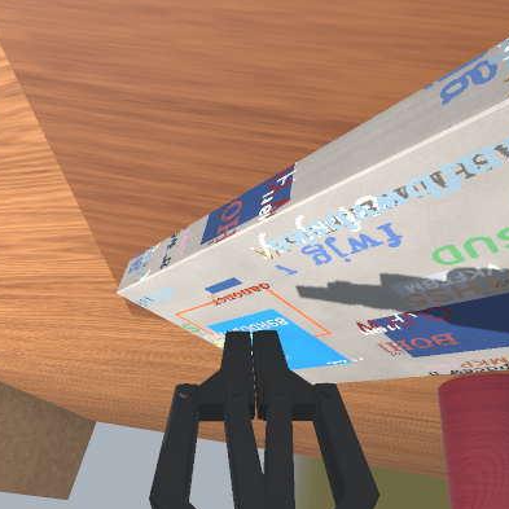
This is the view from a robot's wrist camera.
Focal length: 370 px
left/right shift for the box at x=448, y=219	2.3 inches to the right
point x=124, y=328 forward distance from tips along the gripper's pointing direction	5.0 inches
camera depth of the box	4.4 inches
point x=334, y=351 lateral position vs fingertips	2.0 inches to the right
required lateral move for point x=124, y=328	left
